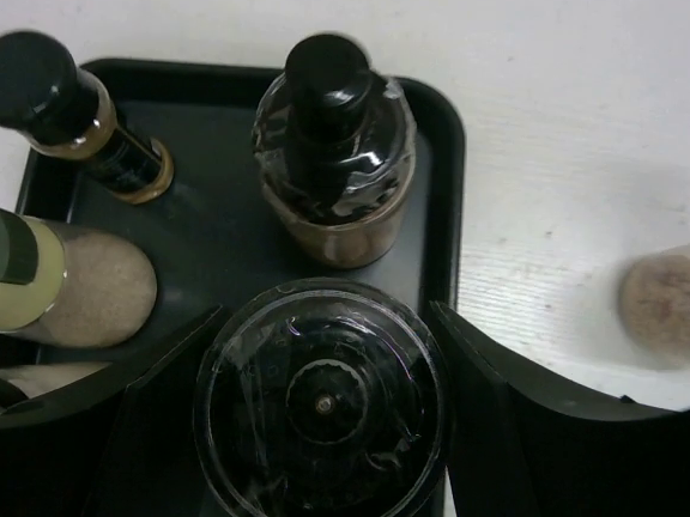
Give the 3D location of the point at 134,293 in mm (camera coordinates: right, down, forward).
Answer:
(-110, 18, 245)

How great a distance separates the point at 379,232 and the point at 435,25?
0.165 meters

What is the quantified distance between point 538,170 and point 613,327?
3.80 inches

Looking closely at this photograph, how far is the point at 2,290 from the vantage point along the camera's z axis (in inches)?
6.44

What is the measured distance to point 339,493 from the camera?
0.329 feet

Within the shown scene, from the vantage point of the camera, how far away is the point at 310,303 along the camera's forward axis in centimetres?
11.0

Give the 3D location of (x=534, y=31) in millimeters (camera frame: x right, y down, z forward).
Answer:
(118, -141, 289)

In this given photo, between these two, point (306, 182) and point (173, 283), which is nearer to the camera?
point (306, 182)

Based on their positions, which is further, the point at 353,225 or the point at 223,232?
the point at 223,232

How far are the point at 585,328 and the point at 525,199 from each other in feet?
0.257

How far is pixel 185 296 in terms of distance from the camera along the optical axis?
0.264 meters

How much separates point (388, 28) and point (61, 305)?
0.240m

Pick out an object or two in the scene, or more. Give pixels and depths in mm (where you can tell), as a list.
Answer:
- dark plastic-wrapped bottle (332,143): 154 mm
- clear-topped black cap (320,407)

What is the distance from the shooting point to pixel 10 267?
0.535 ft

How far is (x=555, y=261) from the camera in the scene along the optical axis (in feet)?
0.859

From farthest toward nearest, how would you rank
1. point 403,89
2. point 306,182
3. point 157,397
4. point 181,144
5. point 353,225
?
1. point 181,144
2. point 403,89
3. point 353,225
4. point 306,182
5. point 157,397

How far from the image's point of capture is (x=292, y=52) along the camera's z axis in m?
0.135

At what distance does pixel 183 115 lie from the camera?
0.285 m
